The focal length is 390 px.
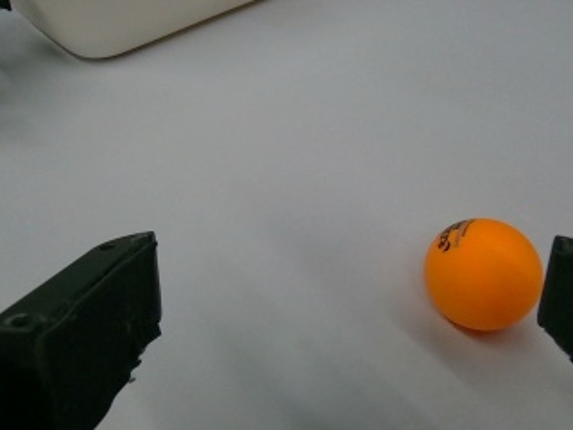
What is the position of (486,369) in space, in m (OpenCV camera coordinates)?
(0.071, 0.055, 0.134)

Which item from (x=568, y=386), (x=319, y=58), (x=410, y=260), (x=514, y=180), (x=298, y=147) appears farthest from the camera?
(x=319, y=58)

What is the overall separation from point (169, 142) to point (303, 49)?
0.133 metres

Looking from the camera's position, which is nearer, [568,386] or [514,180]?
[568,386]

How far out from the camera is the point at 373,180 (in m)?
0.201

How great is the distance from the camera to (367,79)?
10.36 inches

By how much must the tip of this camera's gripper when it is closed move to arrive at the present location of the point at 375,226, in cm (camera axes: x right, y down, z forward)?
(2.6, -0.1, 6.9)

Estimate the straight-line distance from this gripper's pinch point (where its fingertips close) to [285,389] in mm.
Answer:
63

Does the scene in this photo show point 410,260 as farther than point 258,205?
No

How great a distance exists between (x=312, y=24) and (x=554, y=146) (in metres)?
0.215

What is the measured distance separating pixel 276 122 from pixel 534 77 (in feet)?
0.569

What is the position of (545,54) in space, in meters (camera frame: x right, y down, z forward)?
(0.183, -0.114, 0.263)

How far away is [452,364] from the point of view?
136 mm

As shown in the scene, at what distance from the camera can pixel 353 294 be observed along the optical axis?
0.159 meters

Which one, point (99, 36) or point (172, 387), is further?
point (99, 36)

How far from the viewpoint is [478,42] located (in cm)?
28.2

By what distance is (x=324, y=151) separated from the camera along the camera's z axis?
219mm

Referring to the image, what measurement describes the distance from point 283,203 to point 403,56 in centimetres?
16.3

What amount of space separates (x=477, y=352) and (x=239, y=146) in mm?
161

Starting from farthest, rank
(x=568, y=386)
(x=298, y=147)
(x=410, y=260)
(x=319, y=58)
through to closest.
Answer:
(x=319, y=58) → (x=298, y=147) → (x=410, y=260) → (x=568, y=386)

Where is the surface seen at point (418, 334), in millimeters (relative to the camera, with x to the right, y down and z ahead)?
(50, 45, 145)

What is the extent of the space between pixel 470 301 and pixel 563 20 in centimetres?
29.1

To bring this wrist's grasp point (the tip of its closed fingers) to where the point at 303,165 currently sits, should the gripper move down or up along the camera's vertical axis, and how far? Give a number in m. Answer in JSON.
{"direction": "up", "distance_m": 0.033}

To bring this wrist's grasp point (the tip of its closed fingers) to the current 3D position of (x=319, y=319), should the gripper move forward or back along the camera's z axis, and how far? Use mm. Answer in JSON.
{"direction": "forward", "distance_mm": 42}

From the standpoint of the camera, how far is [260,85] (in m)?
0.271

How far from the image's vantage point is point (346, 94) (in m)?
0.254

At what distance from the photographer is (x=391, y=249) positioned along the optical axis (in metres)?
0.171
